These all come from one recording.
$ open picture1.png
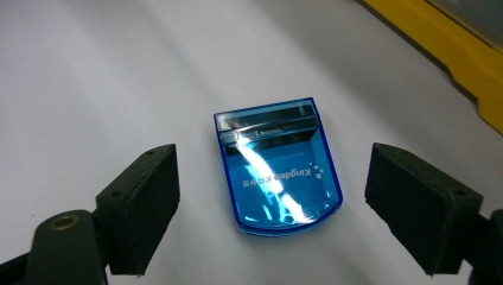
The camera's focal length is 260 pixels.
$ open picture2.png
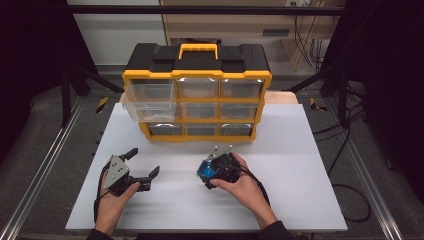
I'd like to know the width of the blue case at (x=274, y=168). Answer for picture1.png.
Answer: Something like 47 millimeters.
